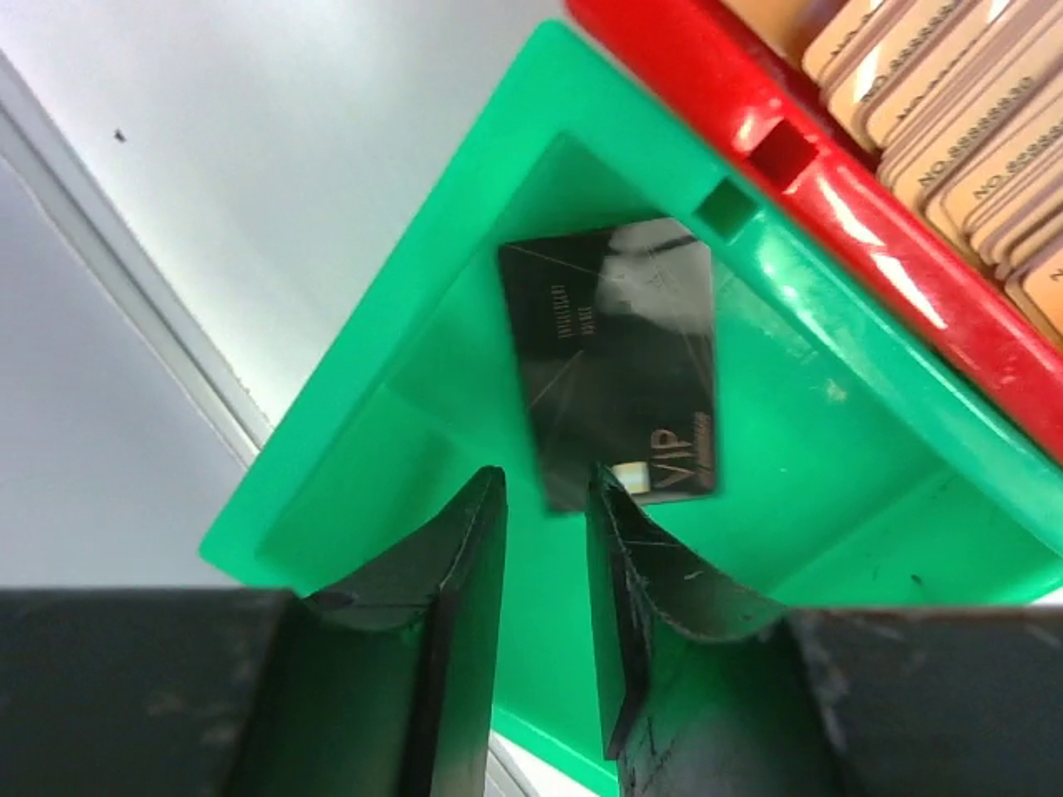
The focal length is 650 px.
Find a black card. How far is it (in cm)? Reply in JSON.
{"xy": [615, 356], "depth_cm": 18.2}
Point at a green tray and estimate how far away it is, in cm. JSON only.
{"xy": [357, 356], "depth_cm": 10.9}
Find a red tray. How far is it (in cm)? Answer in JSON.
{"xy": [798, 150], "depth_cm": 8.4}
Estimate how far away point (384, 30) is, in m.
0.158
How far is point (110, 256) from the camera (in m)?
0.198
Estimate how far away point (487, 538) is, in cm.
10.7
